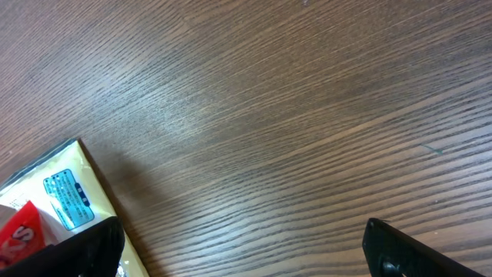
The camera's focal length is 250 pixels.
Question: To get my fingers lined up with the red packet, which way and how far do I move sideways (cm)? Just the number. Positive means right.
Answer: -22.0

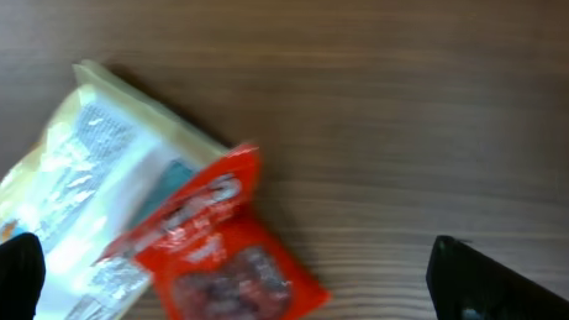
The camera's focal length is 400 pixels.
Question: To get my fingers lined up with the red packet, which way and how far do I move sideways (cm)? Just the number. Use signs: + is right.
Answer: -0.3

